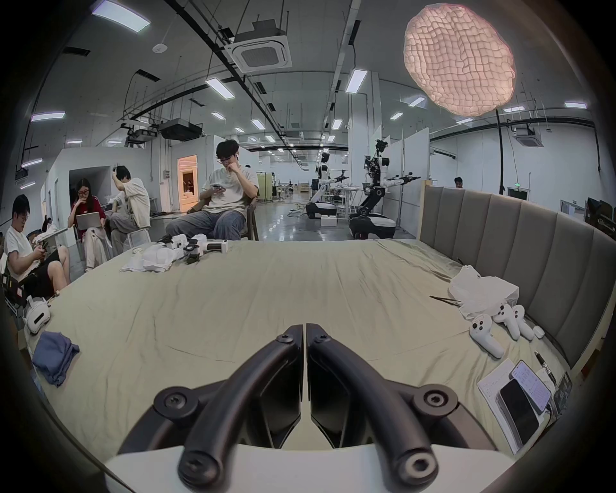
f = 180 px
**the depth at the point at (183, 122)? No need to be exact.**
about 4.4 metres

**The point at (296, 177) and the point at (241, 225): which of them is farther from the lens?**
the point at (296, 177)

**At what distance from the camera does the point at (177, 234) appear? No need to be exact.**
about 1.1 metres

